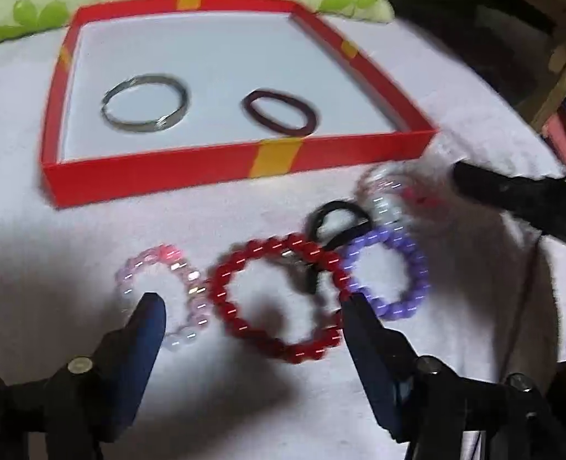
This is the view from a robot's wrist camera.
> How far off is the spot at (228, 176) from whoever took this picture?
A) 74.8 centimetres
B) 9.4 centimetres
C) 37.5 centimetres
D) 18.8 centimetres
D) 18.8 centimetres
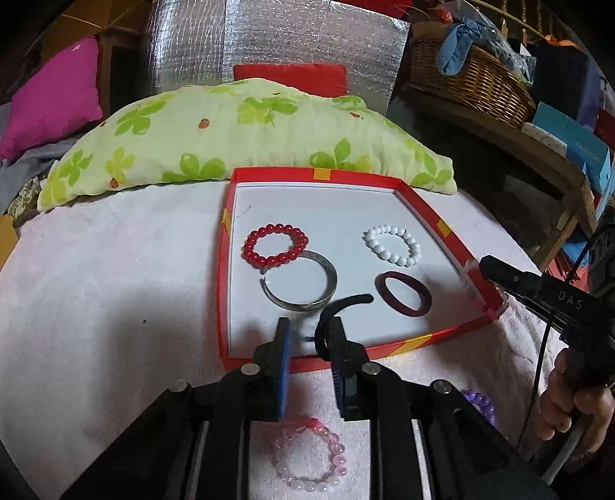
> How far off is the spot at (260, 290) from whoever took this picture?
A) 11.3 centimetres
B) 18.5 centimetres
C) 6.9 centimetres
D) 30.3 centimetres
B) 18.5 centimetres
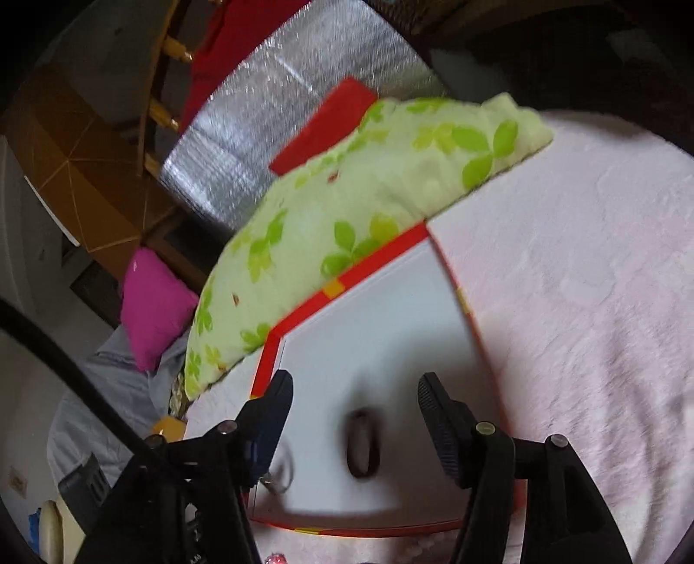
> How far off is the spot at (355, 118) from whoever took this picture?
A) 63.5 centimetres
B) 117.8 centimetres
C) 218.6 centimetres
A) 63.5 centimetres
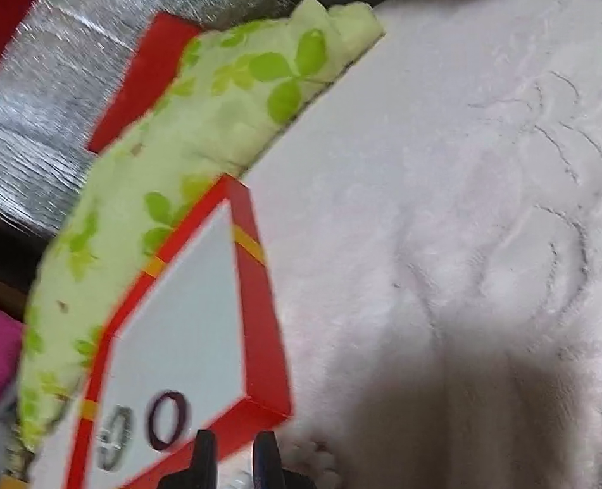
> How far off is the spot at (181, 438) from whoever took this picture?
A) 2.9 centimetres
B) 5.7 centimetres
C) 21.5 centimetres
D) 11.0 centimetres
C) 21.5 centimetres
